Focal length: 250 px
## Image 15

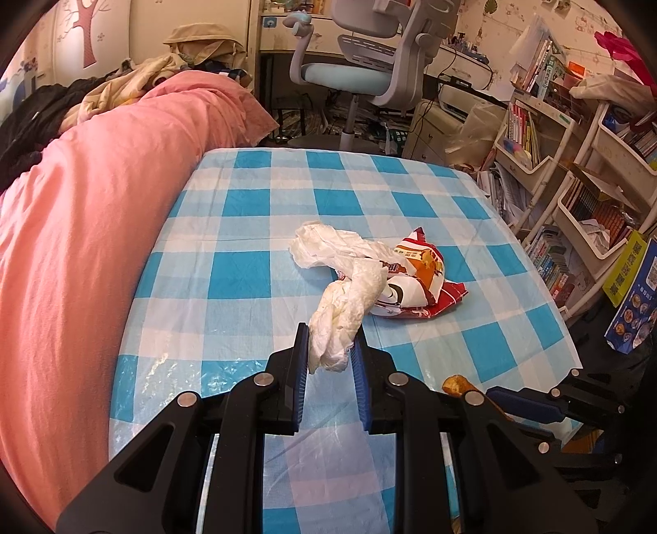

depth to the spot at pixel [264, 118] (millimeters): 653
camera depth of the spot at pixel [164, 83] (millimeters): 450
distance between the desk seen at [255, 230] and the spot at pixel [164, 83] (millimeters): 634
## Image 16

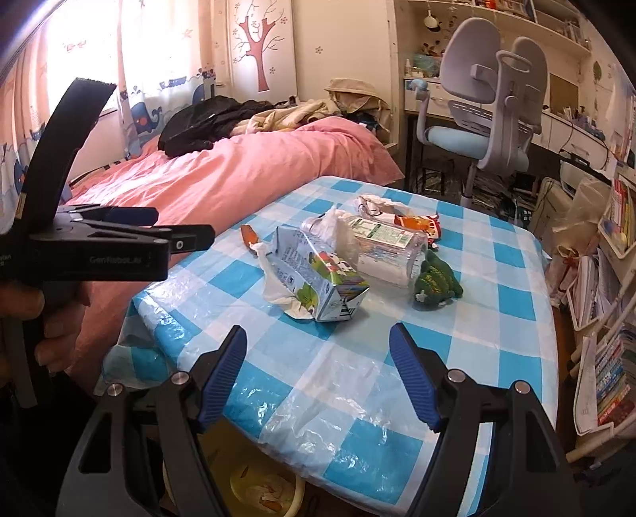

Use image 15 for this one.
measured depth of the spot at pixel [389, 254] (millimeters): 216
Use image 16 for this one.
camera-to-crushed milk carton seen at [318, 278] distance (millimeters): 225
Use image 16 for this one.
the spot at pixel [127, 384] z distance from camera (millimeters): 250
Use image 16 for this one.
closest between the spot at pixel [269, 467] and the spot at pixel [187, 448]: spot at pixel [187, 448]
